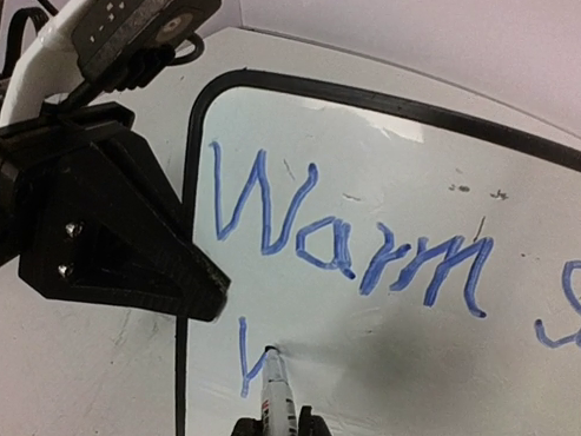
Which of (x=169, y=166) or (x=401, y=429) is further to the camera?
(x=169, y=166)

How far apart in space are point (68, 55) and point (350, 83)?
0.455 m

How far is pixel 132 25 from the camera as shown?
4.45 inches

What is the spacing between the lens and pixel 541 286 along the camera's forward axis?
107mm

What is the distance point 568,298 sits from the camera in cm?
10.4

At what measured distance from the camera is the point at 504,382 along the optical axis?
0.119 meters

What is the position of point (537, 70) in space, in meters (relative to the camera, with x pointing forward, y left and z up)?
(0.465, -0.341, 0.206)

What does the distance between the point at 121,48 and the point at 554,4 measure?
527mm

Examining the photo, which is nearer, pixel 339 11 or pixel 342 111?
pixel 342 111

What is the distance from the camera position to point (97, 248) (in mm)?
152

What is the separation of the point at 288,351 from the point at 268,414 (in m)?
0.054

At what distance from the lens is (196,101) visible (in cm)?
13.5

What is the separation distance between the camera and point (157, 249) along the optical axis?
5.56 inches

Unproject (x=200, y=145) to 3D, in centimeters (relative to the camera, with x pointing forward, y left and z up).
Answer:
(13.9, 3.1, 2.6)

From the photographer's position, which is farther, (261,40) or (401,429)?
(261,40)

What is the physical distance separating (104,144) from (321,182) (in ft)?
0.292

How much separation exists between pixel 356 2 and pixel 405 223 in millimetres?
587

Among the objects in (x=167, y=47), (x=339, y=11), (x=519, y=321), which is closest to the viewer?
(x=519, y=321)

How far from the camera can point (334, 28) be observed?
645 millimetres

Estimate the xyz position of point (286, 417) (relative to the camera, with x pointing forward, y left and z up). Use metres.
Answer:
(0.092, 0.001, -0.049)

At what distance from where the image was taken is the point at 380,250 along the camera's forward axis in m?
0.124

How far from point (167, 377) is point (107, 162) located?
0.184 m

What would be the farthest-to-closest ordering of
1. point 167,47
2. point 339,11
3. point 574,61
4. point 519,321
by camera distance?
1. point 339,11
2. point 574,61
3. point 167,47
4. point 519,321
